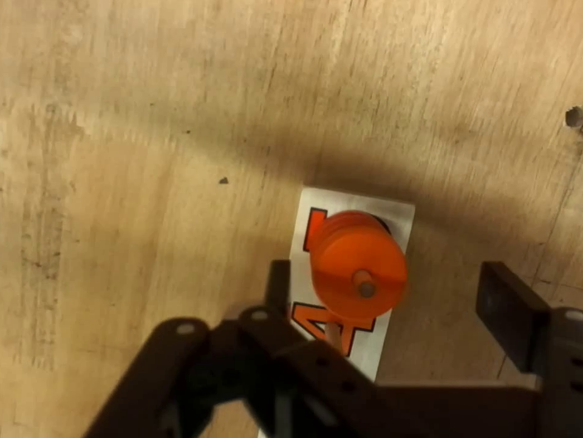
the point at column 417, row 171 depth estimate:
21.1 cm
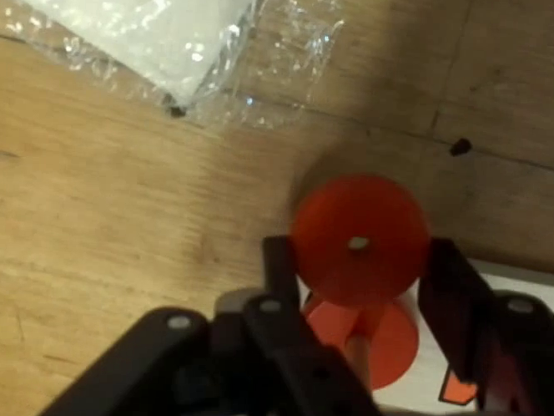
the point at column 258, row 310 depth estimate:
12.5 cm
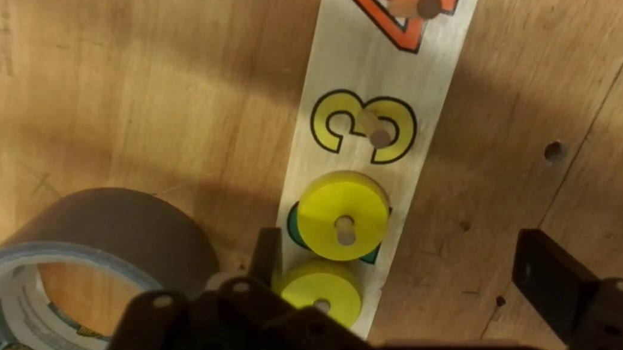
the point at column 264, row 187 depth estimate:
19.1 cm
